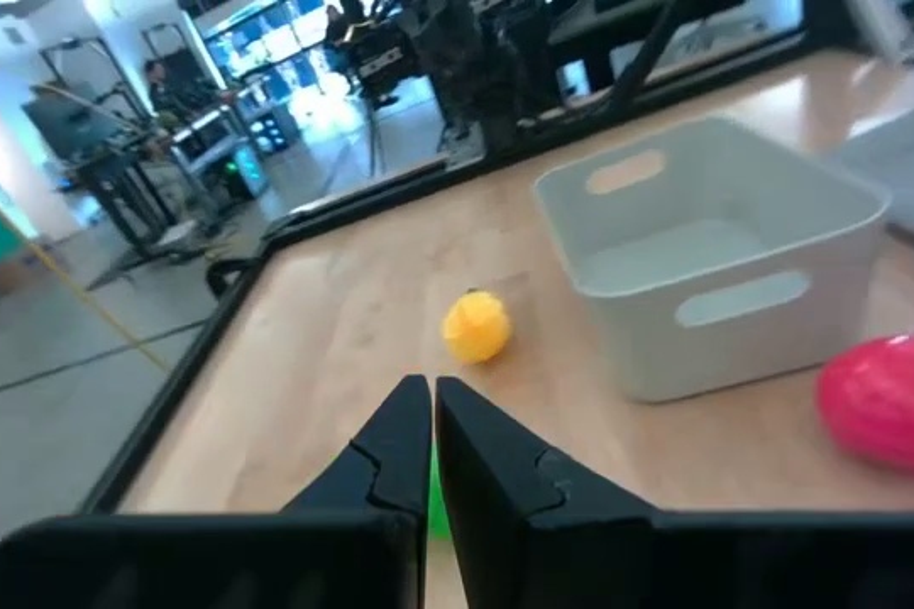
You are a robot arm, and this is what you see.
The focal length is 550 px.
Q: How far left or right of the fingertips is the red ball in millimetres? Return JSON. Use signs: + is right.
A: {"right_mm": 183}
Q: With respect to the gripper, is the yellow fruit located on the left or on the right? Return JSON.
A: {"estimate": "right"}
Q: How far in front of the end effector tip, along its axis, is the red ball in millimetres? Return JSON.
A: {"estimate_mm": 93}
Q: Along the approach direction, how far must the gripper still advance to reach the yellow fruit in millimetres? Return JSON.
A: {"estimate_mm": 250}
